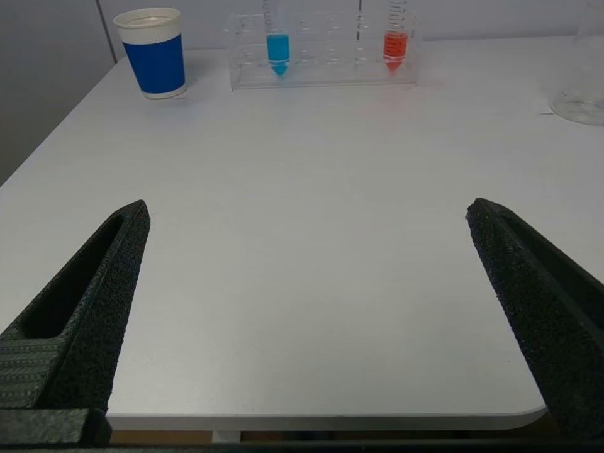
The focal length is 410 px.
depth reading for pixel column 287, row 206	34 cm.
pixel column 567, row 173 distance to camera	37 cm.
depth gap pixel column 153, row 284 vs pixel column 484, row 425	6 cm.
